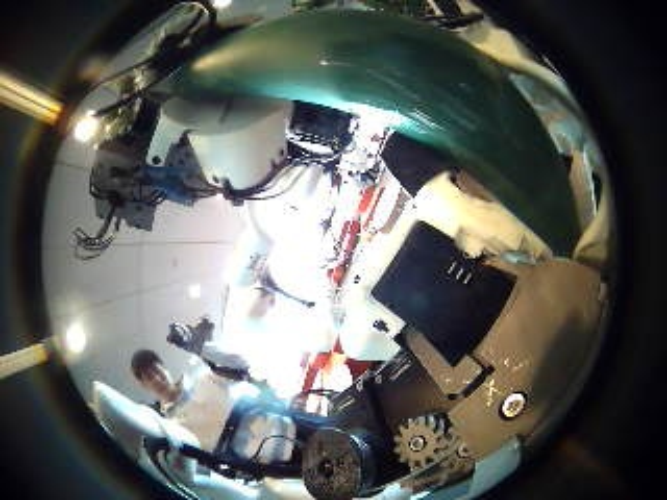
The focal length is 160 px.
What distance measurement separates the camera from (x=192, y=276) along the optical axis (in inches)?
73.35

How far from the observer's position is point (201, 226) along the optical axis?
6.019 feet

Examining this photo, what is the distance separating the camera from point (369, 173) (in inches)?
164.39

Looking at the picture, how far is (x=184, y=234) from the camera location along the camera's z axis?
5.230 ft

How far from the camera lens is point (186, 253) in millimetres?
1689

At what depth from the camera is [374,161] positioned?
4027 millimetres

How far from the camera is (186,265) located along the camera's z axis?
1.722m
